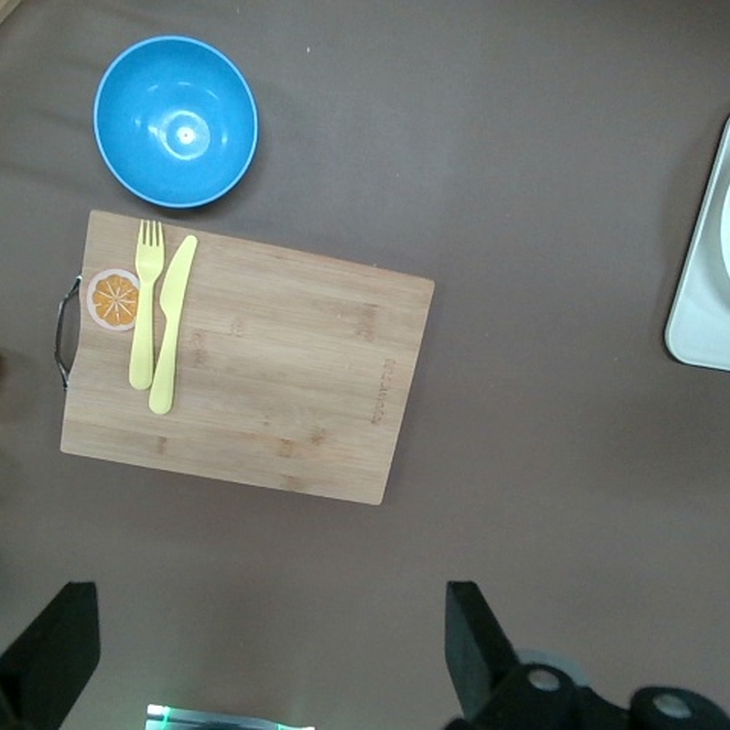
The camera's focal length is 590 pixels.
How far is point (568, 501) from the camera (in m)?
0.646
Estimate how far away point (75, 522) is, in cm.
60.9
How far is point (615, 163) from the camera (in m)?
0.575
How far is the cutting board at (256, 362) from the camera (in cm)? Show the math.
Physical size ~ 32.6 cm
Endpoints: (79, 331), (408, 389)
Apparent size = sqrt((408 - 79)**2 + (389 - 331)**2) = 334 px
Distance from the camera = focal length * physical size / apparent size = 590 * 32.6 / 334 = 57.6 cm
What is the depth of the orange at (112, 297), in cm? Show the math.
Physical size ~ 5.6 cm
Endpoints: (109, 328), (115, 269)
Apparent size = sqrt((115 - 109)**2 + (328 - 269)**2) = 59 px
Distance from the camera = focal length * physical size / apparent size = 590 * 5.6 / 59 = 56.0 cm
